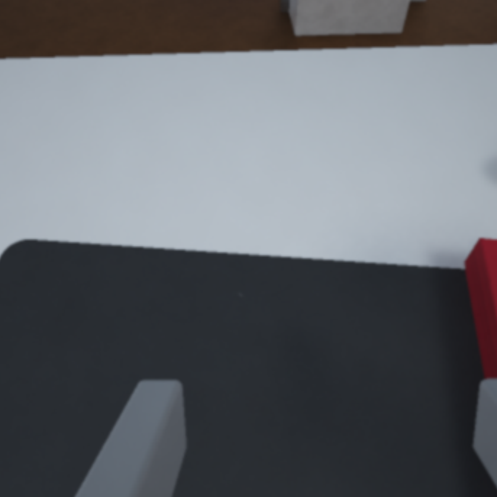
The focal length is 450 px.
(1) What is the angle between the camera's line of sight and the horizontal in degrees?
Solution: 53 deg
